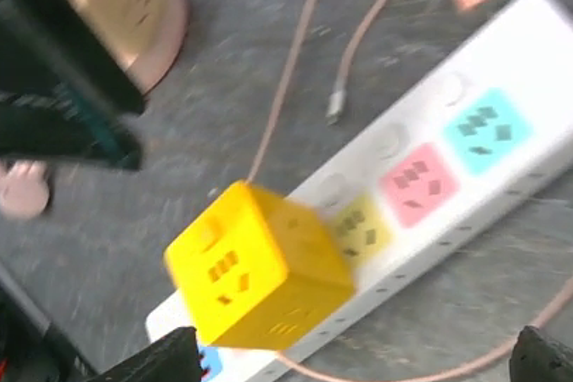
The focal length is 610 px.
<question>Keeping the yellow cube socket at (258, 268) visible while masking the blue cube socket at (486, 133), from which side of the image should a card slide in: left or right?</question>
<answer>right</answer>
<question>In this photo, which way should my eyes move to go from the yellow cube socket at (258, 268) to the blue cube socket at (486, 133), right or left?</question>
<answer>right</answer>
